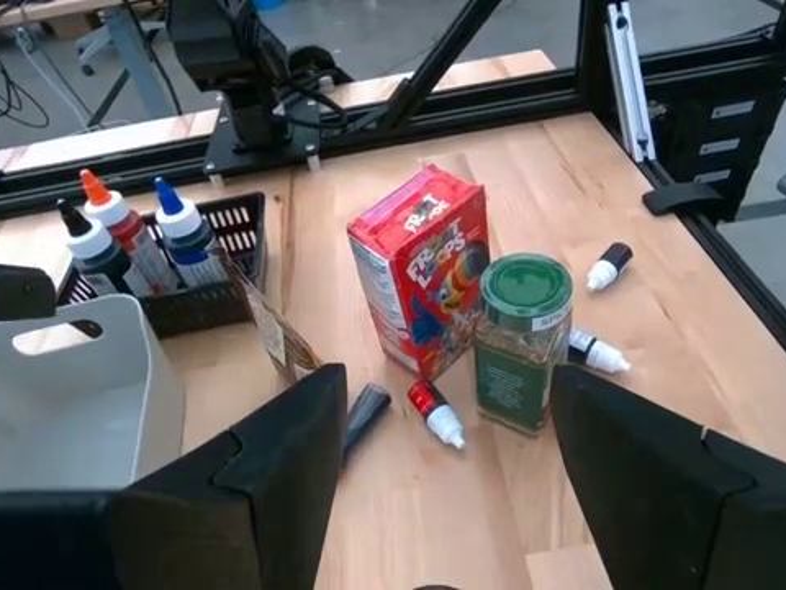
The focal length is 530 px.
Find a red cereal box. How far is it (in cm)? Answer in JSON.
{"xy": [416, 263], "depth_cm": 29.2}
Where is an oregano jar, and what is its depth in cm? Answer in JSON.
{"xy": [526, 335], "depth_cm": 25.8}
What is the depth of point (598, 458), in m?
0.086
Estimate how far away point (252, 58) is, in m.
0.493
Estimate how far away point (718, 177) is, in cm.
64.5
